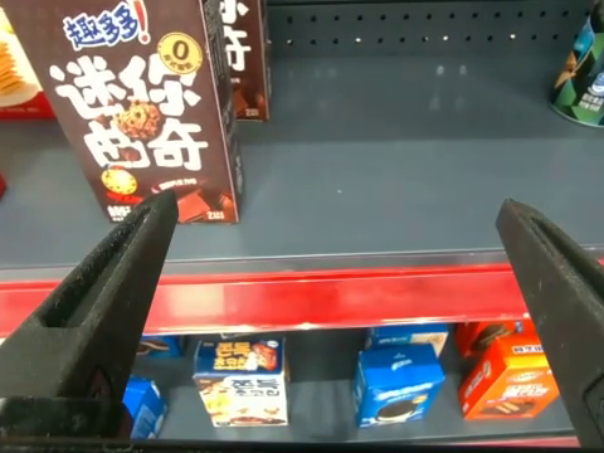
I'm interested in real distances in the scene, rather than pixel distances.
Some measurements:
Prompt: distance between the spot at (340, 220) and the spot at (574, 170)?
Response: Around 0.199 m

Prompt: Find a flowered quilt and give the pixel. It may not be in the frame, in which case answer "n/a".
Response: n/a

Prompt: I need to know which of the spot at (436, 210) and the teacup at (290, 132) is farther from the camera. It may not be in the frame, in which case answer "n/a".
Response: n/a

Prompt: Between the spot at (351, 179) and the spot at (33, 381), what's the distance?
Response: Around 0.262 m

